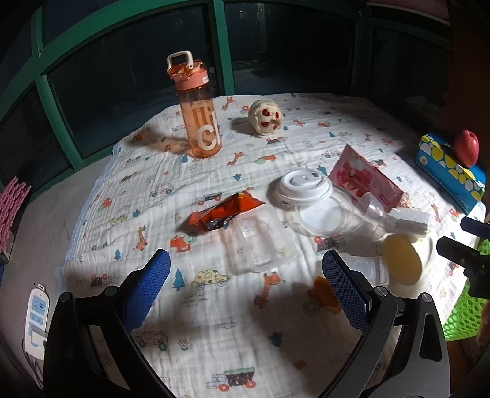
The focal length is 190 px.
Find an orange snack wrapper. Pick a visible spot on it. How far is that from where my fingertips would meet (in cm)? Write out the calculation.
Where the fingertips would meet: pixel (246, 247), depth ≈ 13.1 cm
Orange snack wrapper: pixel (216, 217), depth ≈ 24.6 cm
Forward = object depth − fingertip depth = 24.6 − 13.1 = 11.5 cm
Right of the fingertips ≈ -3.9 cm
Down from the fingertips ≈ -0.9 cm
Straight-line distance = √(forward² + right² + down²) = √(11.5² + (-3.9)² + (-0.9)²) = 12.2 cm
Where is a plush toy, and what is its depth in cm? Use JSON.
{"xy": [264, 114], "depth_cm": 41.0}
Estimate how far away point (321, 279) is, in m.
0.185
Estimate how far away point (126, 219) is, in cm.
30.6
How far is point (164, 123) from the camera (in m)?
0.528
